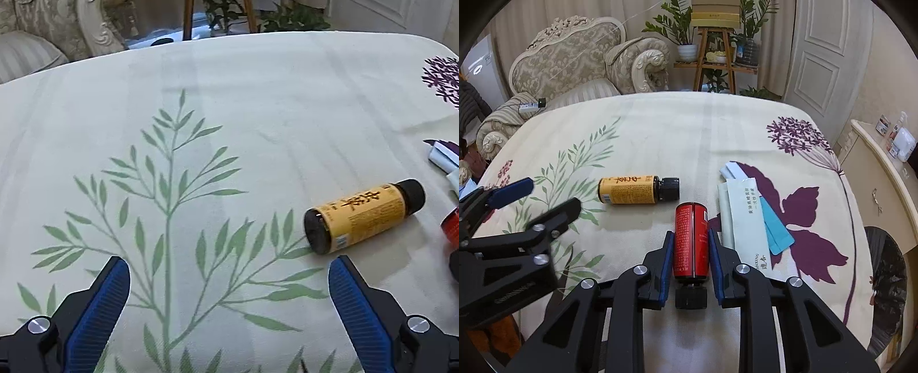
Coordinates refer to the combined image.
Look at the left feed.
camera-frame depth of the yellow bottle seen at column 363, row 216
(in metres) In this image, the depth of the yellow bottle seen at column 363, row 216 is roughly 0.141 m.
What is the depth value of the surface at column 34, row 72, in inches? In camera coordinates, the surface at column 34, row 72 has a depth of 26.3 in.
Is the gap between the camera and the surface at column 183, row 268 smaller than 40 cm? yes
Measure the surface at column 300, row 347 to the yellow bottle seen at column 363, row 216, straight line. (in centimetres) As the crow flies, the surface at column 300, row 347 to the yellow bottle seen at column 363, row 216 is 6.7 cm.
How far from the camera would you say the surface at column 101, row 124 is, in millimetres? Seen from the camera, the surface at column 101, row 124 lies at a depth of 228 mm.
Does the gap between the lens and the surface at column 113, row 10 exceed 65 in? no
